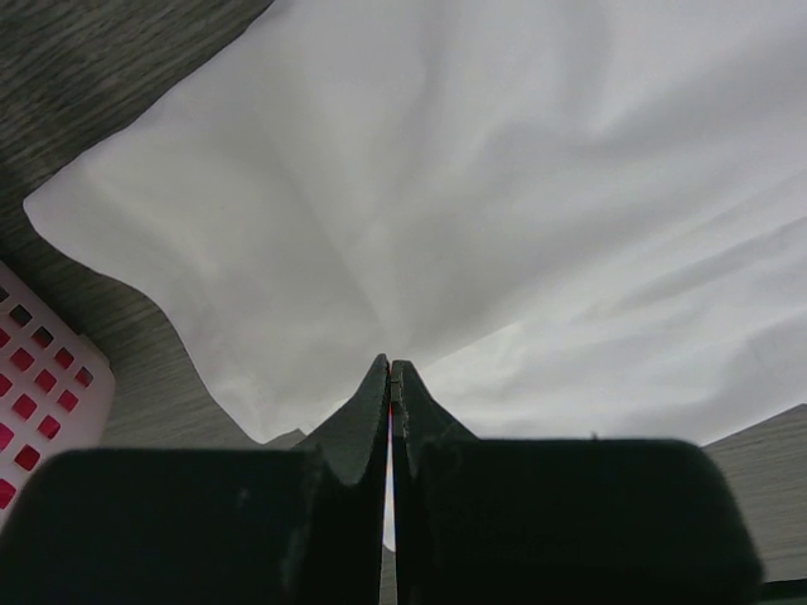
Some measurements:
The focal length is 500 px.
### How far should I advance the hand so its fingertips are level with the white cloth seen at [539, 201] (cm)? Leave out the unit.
4.3

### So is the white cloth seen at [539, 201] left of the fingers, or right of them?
right

